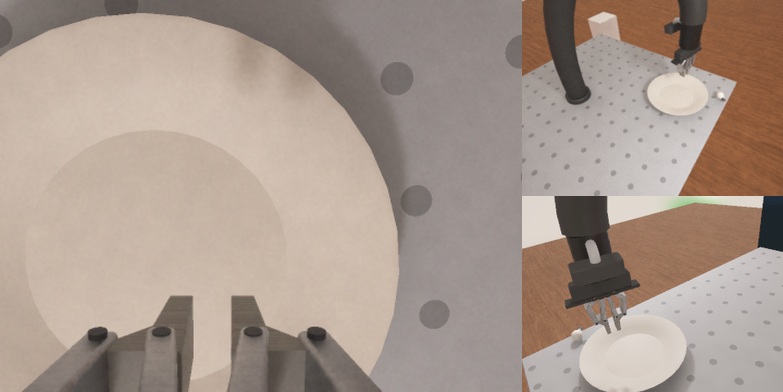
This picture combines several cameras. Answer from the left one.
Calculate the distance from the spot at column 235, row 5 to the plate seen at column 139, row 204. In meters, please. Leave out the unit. 0.102
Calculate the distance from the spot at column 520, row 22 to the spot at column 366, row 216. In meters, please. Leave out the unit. 0.116
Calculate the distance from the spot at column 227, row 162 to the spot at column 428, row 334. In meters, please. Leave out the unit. 0.135
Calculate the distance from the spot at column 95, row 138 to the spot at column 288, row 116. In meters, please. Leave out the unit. 0.090
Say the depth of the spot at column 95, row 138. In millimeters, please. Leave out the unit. 210
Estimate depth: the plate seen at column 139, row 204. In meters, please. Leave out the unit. 0.216
